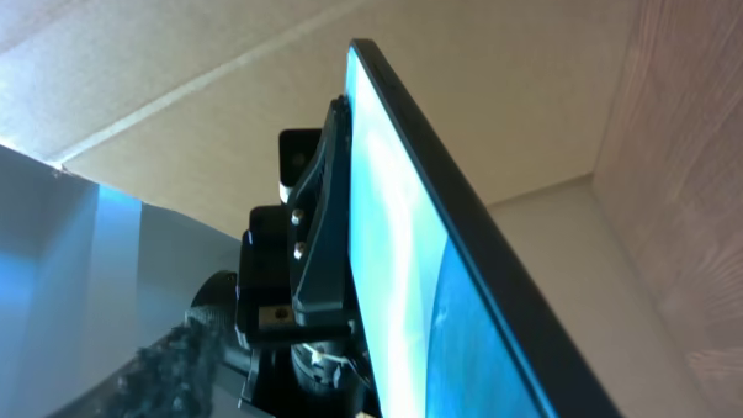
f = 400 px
distance, fingertips to the white strip @ (292, 35) = 39.9 cm
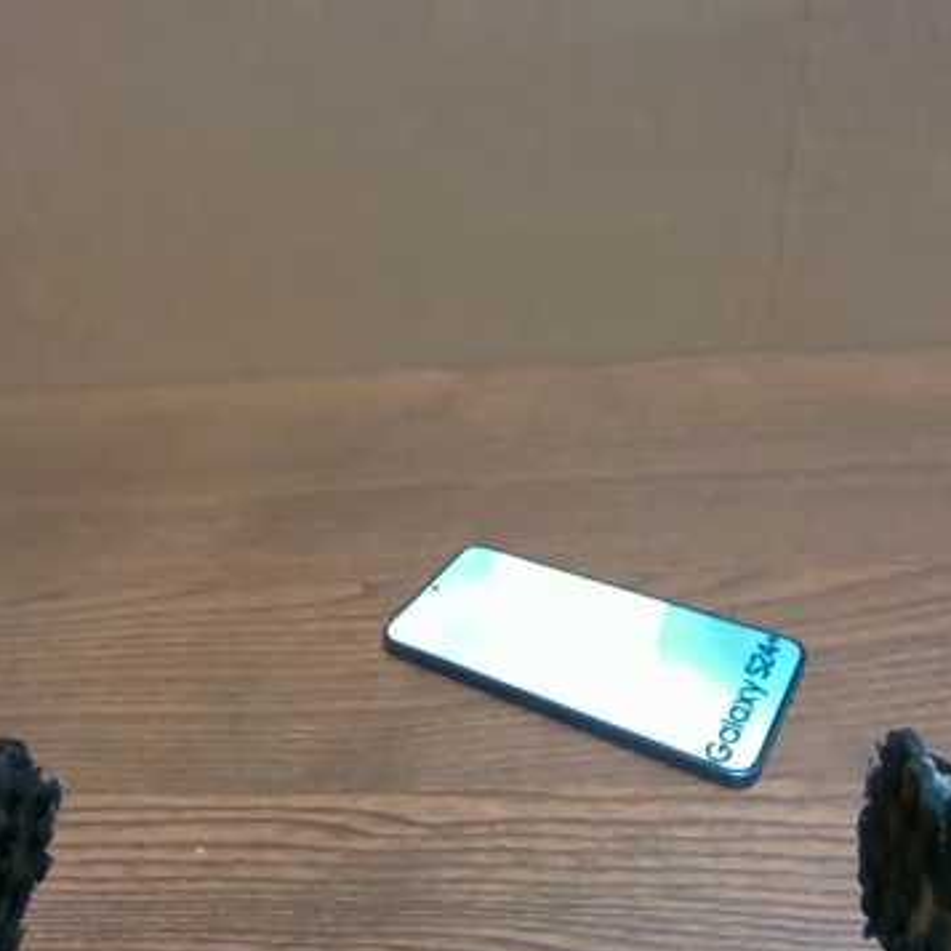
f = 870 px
distance, fingertips to the phone @ (637, 667) = 25.1 cm
